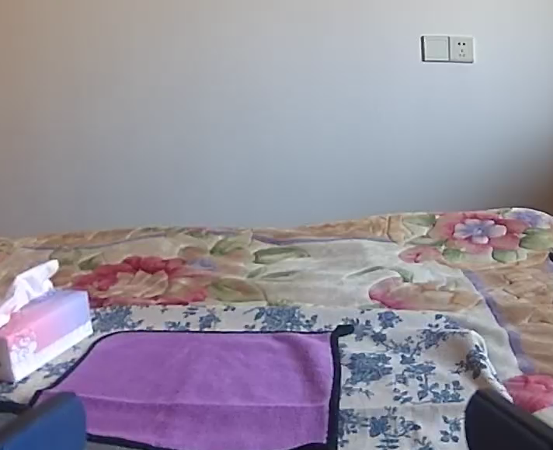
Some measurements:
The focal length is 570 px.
Can you tell if the point at 312,173 is more than 80 cm away from the camera? True or false?
Answer: true
Can you tell if the point at 443,197 is more than 400 cm away from the camera? True or false?
Answer: false
Can you tell if the point at 386,14 is more than 400 cm away from the camera? True or false?
Answer: false
Can you tell if the point at 100,152 is more than 400 cm away from the camera? True or false?
Answer: false
Can you tell if the point at 268,207 is more than 80 cm away from the camera? True or false?
Answer: true
Can you tell if the point at 467,320 is more than 100 cm away from the camera? True or false?
Answer: false
Depth of the point at 414,279 from the viewer?
Answer: 88 cm
